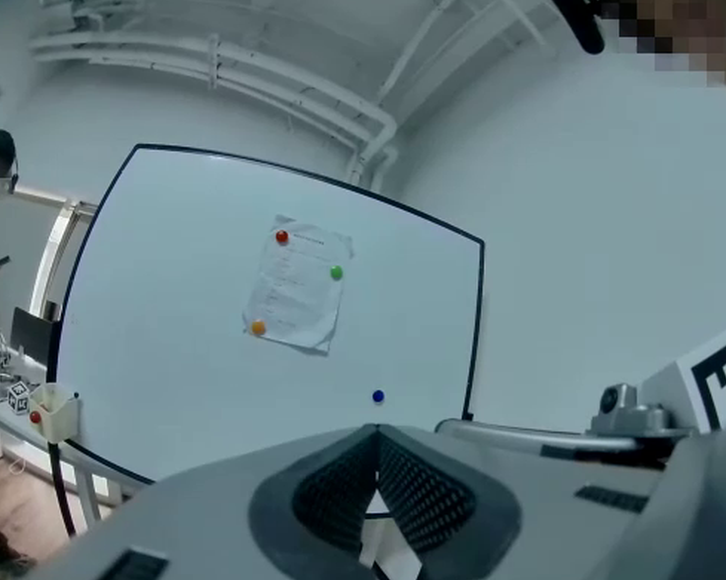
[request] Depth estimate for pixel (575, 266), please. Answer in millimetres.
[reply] Roughly 498 millimetres.
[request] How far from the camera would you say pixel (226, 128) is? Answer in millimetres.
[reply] The camera is 1303 millimetres from pixel (226, 128).
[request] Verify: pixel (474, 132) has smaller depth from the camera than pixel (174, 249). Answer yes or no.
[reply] no
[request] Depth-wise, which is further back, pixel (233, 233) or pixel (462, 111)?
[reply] Pixel (462, 111) is the more distant one.
